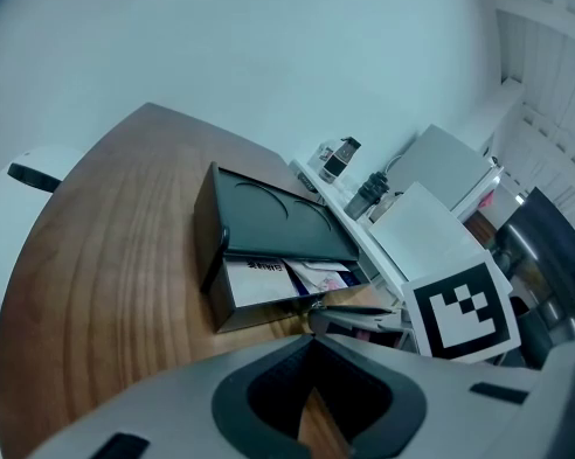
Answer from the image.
| the spot at (x=213, y=133) camera range | 57.3 cm |
| viewer distance to the spot at (x=272, y=115) | 70.6 cm |
| range to the spot at (x=271, y=94) | 63.6 cm |
| the spot at (x=354, y=235) depth (from camera) | 57.0 cm |
| the spot at (x=436, y=311) camera distance | 8.0 cm |
| further back: the spot at (x=243, y=360) or the spot at (x=337, y=252) | The spot at (x=337, y=252) |
